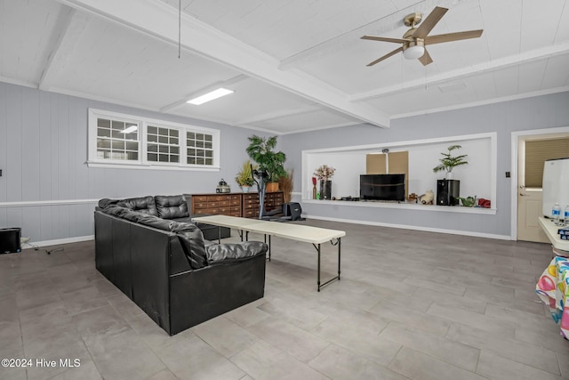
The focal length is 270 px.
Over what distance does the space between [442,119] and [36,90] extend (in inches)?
329

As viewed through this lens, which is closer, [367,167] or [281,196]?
[367,167]

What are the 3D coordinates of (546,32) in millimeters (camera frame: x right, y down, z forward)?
(3109, -1868, 3195)

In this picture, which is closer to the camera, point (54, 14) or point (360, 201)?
point (54, 14)

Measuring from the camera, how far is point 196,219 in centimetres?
484

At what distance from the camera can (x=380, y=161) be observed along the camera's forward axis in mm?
7594

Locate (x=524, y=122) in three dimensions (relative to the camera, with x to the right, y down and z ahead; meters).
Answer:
(4.80, -1.35, 5.37)

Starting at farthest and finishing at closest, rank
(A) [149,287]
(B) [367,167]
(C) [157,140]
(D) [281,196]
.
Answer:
(D) [281,196] > (B) [367,167] > (C) [157,140] > (A) [149,287]

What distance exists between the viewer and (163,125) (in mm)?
6660

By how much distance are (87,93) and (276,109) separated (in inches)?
156

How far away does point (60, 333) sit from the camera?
217 centimetres

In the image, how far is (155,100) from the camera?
227 inches

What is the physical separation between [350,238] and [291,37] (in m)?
4.05

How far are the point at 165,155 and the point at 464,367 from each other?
677cm

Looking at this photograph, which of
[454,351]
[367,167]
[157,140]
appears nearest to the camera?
[454,351]

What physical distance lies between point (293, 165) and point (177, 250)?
24.4 ft

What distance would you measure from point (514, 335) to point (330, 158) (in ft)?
23.2

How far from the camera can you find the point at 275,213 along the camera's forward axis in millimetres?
8352

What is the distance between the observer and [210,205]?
6.80m

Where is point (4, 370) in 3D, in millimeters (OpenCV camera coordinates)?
(-1808, 1163, 1734)

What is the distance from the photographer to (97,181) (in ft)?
18.4

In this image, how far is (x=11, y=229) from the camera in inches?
175

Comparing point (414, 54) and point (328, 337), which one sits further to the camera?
point (414, 54)
